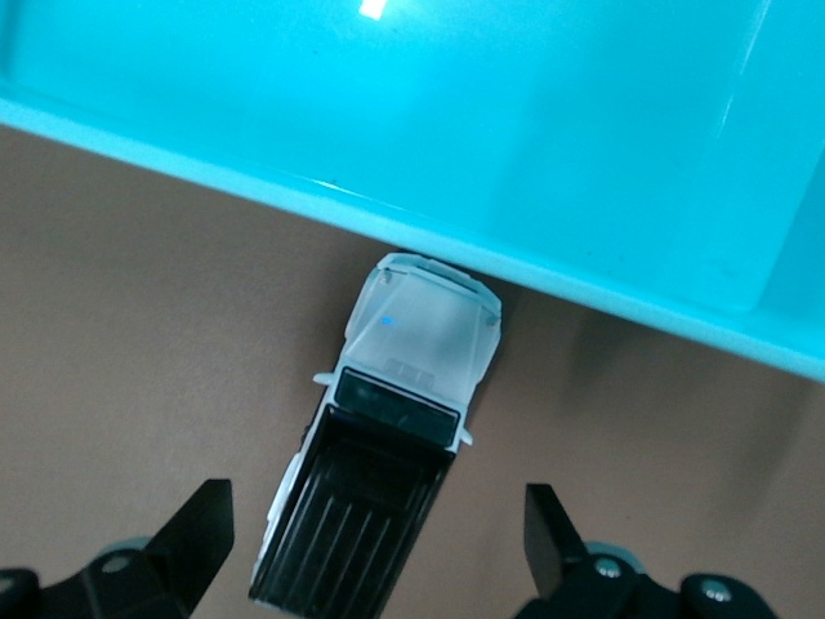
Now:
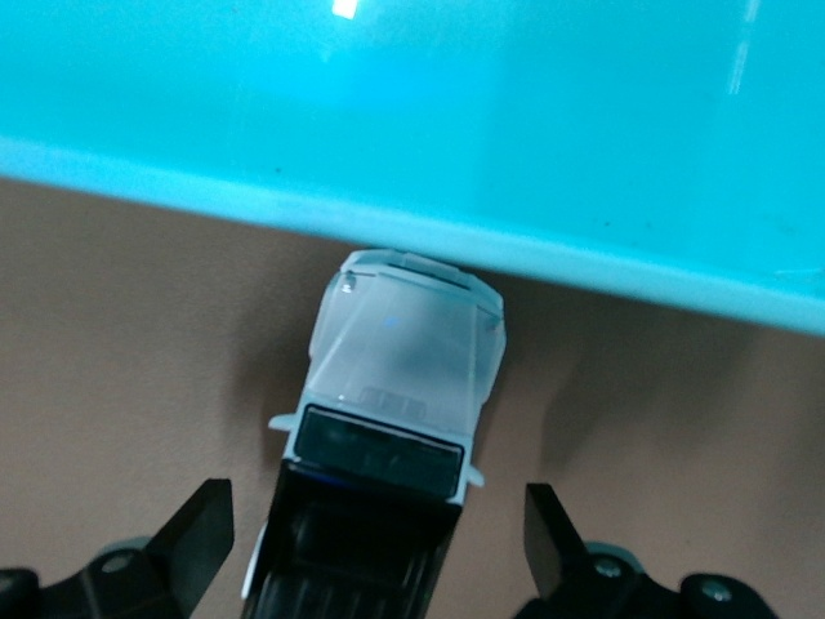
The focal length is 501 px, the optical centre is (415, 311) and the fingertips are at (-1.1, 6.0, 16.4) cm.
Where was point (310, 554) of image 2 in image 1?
[337, 477]
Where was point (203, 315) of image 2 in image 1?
[265, 286]
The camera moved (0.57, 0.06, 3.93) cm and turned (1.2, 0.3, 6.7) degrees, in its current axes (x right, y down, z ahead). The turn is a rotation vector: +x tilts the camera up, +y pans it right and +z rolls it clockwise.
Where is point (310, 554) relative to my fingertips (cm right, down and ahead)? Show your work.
In image 1: (337, 477)
Lens distortion: small
Without the rotation = (337, 477) rotated by (-1.2, -0.3, -6.7) degrees = (354, 497)
Shift in y = 497 - 554 = -57 px
Pixels from centre = 497 - 311 = 186 px
Depth = (focal length * move down - pixels from centre * move ahead) / shift = (501 * 0.06 - 186 * 3.93) / (-57) = (30.06 - 730.98) / (-57) = -700.92 / (-57) = 12.3 cm
Right of the camera = (x - centre x) * depth / focal length = (310 - 415) * 12.3 / 501 = -2.6 cm
Down from the camera = (y - centre y) * depth / focal length = (554 - 311) * 12.3 / 501 = 6.0 cm
From the fingertips = (right, down, depth) - fingertips = (-2.6, 6.0, 12.3) - (-1.1, 6.0, 16.4) = (-1.5, 0.0, -4.1) cm
Would the fingertips close on that exact spot? maybe
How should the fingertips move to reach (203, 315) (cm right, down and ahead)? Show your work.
In image 1: (265, 286)
Lens distortion: small
Without the rotation = (265, 286) rotated by (-1.2, -0.3, -6.7) degrees = (261, 314)
Shift in x = 261 - 203 = 58 px
Pixels from centre = 261 - 415 = -154 px
Depth = (focal length * move right - pixels from centre * move ahead) / shift = (501 * 0.57 - (-154) * 3.93) / 58 = (285.57 - (-605.22)) / 58 = 890.79 / 58 = 15.4 cm
Right of the camera = (x - centre x) * depth / focal length = (203 - 415) * 15.4 / 501 = -6.5 cm
Down from the camera = (y - centre y) * depth / focal length = (315 - 311) * 15.4 / 501 = 0.1 cm
From the fingertips = (right, down, depth) - fingertips = (-6.5, 0.1, 15.4) - (-1.1, 6.0, 16.4) = (-5.4, -5.9, -1.0) cm
Would the fingertips close on that exact spot? no
